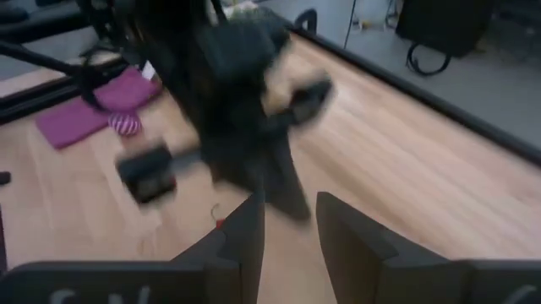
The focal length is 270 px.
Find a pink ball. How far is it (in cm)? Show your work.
Position in the image: (124, 122)
Endpoints: (125, 114), (125, 135)
Size in pixels = 135 - 114 = 21 px
True size ≈ 3.9 cm
Depth = focal length × true size / size in pixels = 270 × 3.9 / 21 = 50.1 cm
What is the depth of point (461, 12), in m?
1.996
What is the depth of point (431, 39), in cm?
222.8
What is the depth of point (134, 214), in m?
0.413
